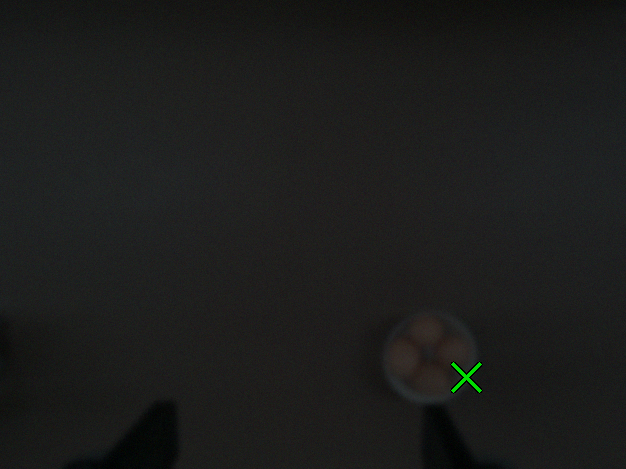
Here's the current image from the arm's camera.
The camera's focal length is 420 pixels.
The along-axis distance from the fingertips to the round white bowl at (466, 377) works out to 36 centimetres.
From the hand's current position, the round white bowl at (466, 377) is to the right.
